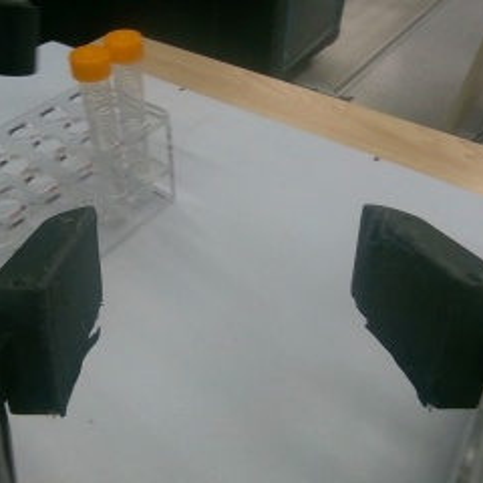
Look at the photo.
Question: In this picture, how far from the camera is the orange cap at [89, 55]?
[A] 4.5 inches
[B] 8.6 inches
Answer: B

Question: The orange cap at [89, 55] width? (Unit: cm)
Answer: 1.9 centimetres.

